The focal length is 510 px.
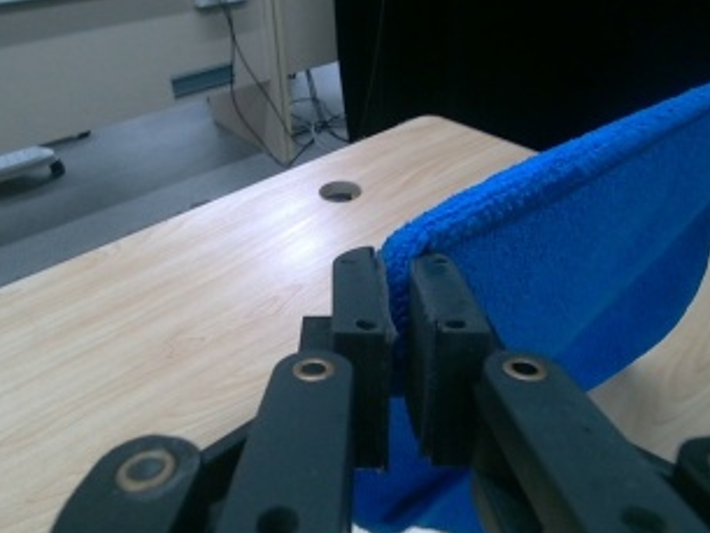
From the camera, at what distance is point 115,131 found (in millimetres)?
2111

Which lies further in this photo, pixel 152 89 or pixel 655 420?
pixel 152 89

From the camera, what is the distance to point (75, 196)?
5.585 feet

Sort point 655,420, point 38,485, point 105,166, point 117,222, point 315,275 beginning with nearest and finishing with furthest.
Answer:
1. point 38,485
2. point 655,420
3. point 315,275
4. point 117,222
5. point 105,166

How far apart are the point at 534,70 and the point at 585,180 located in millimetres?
1301

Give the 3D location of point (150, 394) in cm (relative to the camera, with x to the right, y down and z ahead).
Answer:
(-15.0, 9.4, 36.5)

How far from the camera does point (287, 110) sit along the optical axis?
1799 mm

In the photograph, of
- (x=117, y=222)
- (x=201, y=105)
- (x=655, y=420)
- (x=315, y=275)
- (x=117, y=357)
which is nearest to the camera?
(x=655, y=420)

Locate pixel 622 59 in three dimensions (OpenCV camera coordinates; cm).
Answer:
(57.0, -44.2, 108.4)

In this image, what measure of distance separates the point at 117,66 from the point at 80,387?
1.274 metres

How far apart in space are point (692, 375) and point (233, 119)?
6.417 ft

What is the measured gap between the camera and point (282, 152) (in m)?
1.894

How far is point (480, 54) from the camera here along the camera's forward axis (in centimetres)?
137.4

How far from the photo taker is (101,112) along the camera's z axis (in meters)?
1.403

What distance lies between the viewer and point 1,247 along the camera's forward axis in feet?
4.849

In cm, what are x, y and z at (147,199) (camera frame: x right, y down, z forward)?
(-70.2, -22.9, 168.3)

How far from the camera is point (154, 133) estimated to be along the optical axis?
82.07 inches

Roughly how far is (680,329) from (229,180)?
1591mm

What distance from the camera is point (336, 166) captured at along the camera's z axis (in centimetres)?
63.8

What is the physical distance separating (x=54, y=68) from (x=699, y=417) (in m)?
1.505

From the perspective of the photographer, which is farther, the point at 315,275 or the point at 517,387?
the point at 315,275

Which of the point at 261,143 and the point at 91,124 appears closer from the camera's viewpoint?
the point at 91,124

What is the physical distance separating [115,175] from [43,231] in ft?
1.205
